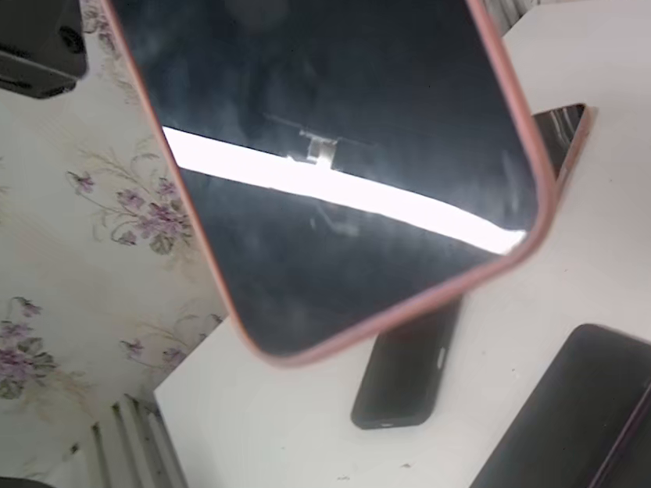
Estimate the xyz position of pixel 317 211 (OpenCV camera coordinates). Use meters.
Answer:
(0.000, -0.006, 0.119)

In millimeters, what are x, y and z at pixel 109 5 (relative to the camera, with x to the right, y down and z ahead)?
(-45, -49, 151)

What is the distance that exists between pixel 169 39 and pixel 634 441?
0.269 meters

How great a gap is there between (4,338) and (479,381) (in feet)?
1.756

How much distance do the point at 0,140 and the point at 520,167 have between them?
2.136ft

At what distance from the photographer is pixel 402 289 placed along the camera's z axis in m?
0.109

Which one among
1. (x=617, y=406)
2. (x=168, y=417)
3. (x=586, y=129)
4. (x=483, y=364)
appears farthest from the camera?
(x=168, y=417)

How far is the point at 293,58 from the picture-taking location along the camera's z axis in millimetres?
123

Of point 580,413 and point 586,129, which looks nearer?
point 580,413

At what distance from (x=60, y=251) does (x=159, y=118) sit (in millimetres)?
592

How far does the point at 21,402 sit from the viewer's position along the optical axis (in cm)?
69.6

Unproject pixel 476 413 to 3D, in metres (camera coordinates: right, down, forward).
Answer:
(0.103, 0.110, 0.346)

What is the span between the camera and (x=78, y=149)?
675 mm

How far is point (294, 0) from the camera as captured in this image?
12.4 cm

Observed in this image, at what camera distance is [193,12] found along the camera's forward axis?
0.138 meters

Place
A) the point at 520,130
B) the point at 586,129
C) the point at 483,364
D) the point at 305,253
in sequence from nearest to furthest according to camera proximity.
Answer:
1. the point at 520,130
2. the point at 305,253
3. the point at 483,364
4. the point at 586,129

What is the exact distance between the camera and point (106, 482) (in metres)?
0.611

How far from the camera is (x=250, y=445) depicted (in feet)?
1.616

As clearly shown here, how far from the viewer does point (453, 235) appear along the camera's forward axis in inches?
4.02

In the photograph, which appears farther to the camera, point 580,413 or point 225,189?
point 580,413

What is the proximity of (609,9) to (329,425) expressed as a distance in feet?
1.868

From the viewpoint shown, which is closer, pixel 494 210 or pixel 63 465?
pixel 494 210

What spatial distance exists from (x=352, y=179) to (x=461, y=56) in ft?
0.102
